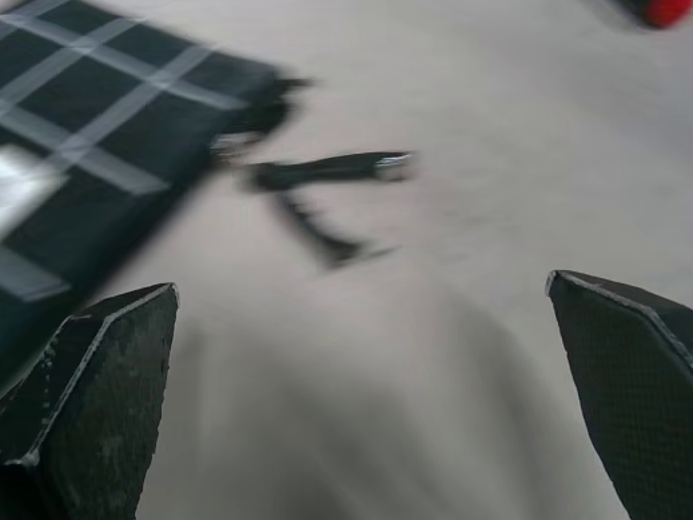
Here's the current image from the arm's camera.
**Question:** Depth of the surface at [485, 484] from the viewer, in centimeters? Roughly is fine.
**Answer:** about 10 centimeters

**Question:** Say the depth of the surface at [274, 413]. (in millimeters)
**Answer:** about 110 millimeters

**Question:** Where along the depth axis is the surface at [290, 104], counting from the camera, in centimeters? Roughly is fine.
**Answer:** about 17 centimeters

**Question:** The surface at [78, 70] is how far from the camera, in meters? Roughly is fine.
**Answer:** about 0.17 meters

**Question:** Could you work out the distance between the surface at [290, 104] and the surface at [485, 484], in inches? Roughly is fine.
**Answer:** about 5 inches

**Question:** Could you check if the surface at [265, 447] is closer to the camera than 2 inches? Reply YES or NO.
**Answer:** NO

